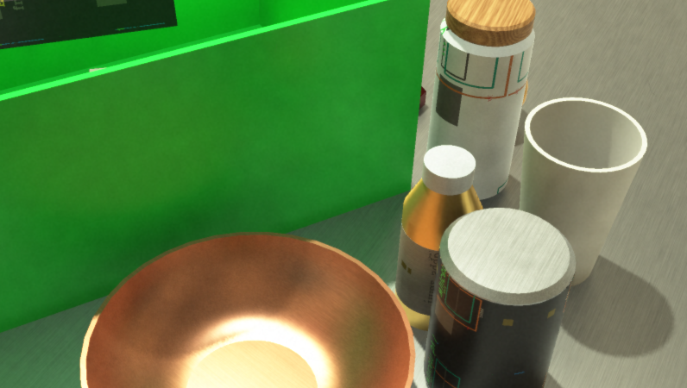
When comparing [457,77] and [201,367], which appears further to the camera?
[457,77]

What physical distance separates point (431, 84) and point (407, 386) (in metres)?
0.360

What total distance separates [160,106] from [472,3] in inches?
8.58

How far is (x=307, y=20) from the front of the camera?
0.587 metres

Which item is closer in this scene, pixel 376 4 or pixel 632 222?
pixel 376 4

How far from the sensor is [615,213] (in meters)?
0.624

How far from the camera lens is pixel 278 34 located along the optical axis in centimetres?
58.2

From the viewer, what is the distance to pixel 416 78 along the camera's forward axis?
2.175ft

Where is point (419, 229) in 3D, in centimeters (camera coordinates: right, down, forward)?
(4.5, 2.1, 57.7)

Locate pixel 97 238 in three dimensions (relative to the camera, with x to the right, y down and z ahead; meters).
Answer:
(-0.154, 0.028, 0.609)

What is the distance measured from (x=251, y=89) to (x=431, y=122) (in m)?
0.159

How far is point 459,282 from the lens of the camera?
1.693 ft

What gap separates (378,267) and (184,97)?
0.609ft

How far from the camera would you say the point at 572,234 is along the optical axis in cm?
62.2

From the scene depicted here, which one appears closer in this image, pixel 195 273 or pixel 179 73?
pixel 179 73

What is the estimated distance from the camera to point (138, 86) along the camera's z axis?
0.555 m

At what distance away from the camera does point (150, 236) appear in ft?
2.069
